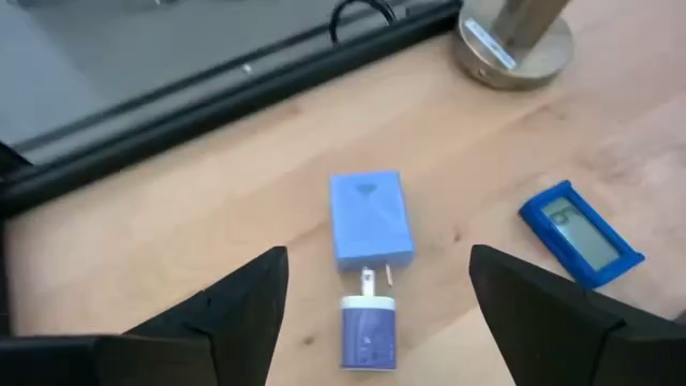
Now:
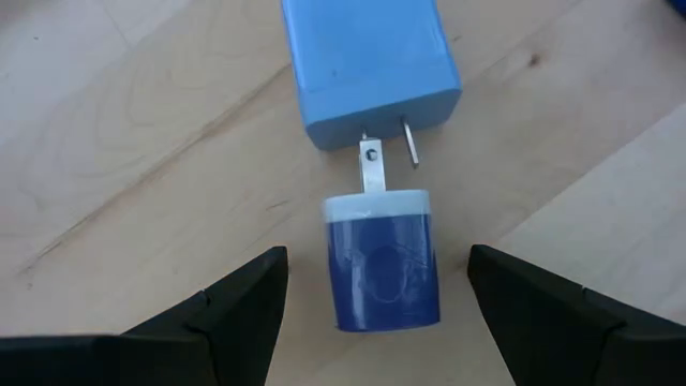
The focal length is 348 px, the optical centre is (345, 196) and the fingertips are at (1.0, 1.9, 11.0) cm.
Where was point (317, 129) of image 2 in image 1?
[341, 260]
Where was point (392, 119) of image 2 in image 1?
[380, 261]
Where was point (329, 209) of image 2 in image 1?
[344, 302]
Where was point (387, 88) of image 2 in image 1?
[378, 246]
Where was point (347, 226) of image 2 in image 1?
[353, 311]
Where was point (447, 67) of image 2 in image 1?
[408, 240]
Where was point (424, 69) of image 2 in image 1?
[397, 239]
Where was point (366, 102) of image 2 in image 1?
[367, 251]
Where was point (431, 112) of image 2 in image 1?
[400, 260]
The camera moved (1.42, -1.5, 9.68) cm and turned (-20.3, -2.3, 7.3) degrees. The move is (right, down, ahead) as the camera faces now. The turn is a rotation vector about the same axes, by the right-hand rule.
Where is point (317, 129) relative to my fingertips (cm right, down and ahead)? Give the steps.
In image 1: (341, 260)
Lens distortion: small
Corrected for the turn = (341, 260) rotated by (20.3, 2.3, -7.3) degrees = (355, 135)
Parallax in x = 355 - 317 = 38 px
Pixels from centre = 355 - 345 = 10 px
Depth = (focal length × move right - pixels from centre × move ahead) / parallax = (348 × 1.42 - 10 × 9.68) / 38 = (494.16 - 96.8) / 38 = 397.36 / 38 = 10.5 cm
Right of the camera = (x - centre x) × depth / focal length = (317 - 345) × 10.5 / 348 = -0.8 cm
Down from the camera = (y - centre y) × depth / focal length = (129 - 196) × 10.5 / 348 = -2.0 cm
From the fingertips = (right, down, depth) - fingertips = (-0.8, -2.0, 10.5) - (1.0, 1.9, 11.0) = (-1.8, -3.9, -0.5) cm
Between the fingers? no
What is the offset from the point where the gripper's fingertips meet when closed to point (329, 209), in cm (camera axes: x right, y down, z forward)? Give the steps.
In image 1: (344, 302)
Lens distortion: small
Corrected for the turn = (344, 302) rotated by (20.3, 2.3, -7.3) degrees = (363, 174)
Parallax in y = 174 - 209 = -35 px
Pixels from centre = 174 - 196 = -22 px
Depth = (focal length × move down - pixels from centre × move ahead) / parallax = (348 × (-1.5) - (-22) × 9.68) / (-35) = (-522 - (-212.96)) / (-35) = -309.04 / (-35) = 8.8 cm
Right of the camera = (x - centre x) × depth / focal length = (329 - 345) × 8.8 / 348 = -0.4 cm
Down from the camera = (y - centre y) × depth / focal length = (209 - 196) × 8.8 / 348 = 0.3 cm
From the fingertips = (right, down, depth) - fingertips = (-0.4, 0.3, 8.8) - (1.0, 1.9, 11.0) = (-1.4, -1.6, -2.2) cm
Between the fingers? no
